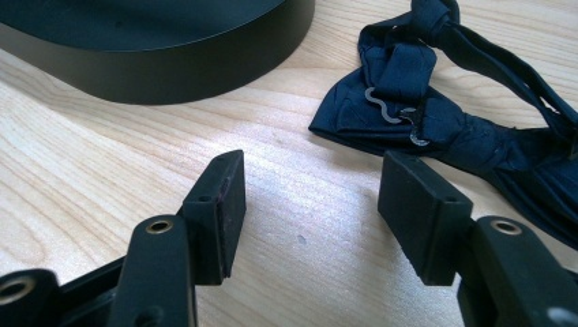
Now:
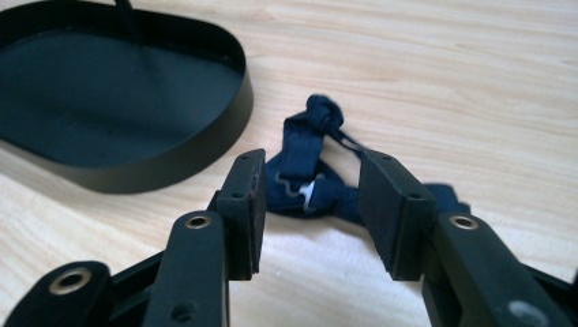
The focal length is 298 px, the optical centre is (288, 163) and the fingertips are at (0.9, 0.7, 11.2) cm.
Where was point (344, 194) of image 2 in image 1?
[469, 126]
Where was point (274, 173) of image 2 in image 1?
[359, 92]
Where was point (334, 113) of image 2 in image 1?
[454, 12]
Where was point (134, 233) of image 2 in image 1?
[154, 155]
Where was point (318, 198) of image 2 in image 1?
[430, 128]
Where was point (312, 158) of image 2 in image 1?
[424, 73]
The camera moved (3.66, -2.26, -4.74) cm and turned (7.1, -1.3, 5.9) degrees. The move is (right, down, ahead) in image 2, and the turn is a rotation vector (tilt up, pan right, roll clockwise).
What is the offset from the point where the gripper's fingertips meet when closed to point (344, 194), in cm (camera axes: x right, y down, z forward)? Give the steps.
Same point in image 1: (469, 126)
Lens distortion: small
Corrected for the turn = (469, 126) rotated by (-7.1, 1.3, -5.9) degrees = (473, 144)
Shift in x = 473 − 344 = 129 px
Pixels from centre = 473 − 288 = 185 px
Depth = (focal length × move right − pixels from centre × move ahead) / shift = (298 × 3.66 − 185 × (-4.74)) / 129 = (1090.68 − (-876.9)) / 129 = 1967.58 / 129 = 15.3 cm
Right of the camera = (x − centre x) × depth / focal length = (344 − 288) × 15.3 / 298 = 2.9 cm
Down from the camera = (y − centre y) × depth / focal length = (194 − 163) × 15.3 / 298 = 1.6 cm
Offset = (right, down, depth) − fingertips = (2.9, 1.6, 15.3) − (0.9, 0.7, 11.2) = (2.0, 0.9, 4.1) cm
If I closed now, would that point be between the fingertips? no
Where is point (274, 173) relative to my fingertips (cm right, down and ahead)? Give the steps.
Same point in image 1: (359, 92)
Lens distortion: small
Corrected for the turn = (359, 92) rotated by (-7.1, 1.3, -5.9) degrees = (359, 123)
Shift in x = 359 − 274 = 85 px
Pixels from centre = 359 − 288 = 71 px
Depth = (focal length × move right − pixels from centre × move ahead) / shift = (298 × 3.66 − 71 × (-4.74)) / 85 = (1090.68 − (-336.54)) / 85 = 1427.22 / 85 = 16.8 cm
Right of the camera = (x − centre x) × depth / focal length = (274 − 288) × 16.8 / 298 = -0.8 cm
Down from the camera = (y − centre y) × depth / focal length = (173 − 163) × 16.8 / 298 = 0.6 cm
Offset = (right, down, depth) − fingertips = (-0.8, 0.6, 16.8) − (0.9, 0.7, 11.2) = (-1.7, -0.1, 5.6) cm
If I closed now, would that point be between the fingertips? no
